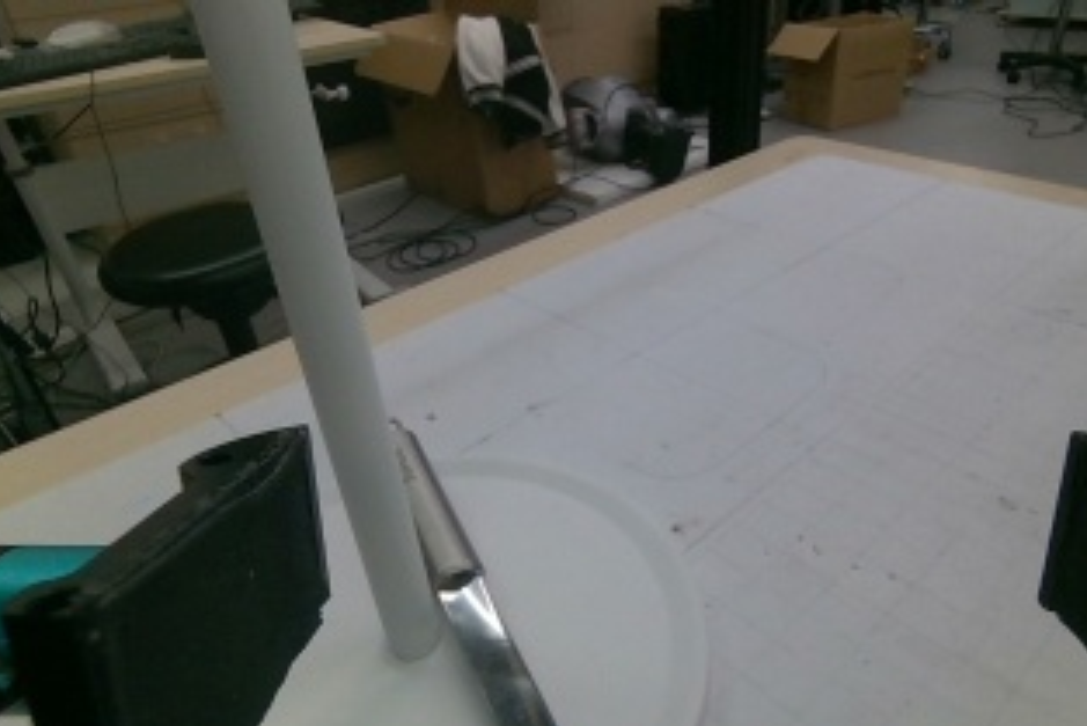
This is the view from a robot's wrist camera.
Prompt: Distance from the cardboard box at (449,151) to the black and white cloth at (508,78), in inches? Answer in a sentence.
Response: The real-world distance between the black and white cloth at (508,78) and the cardboard box at (449,151) is approximately 14.5 inches.

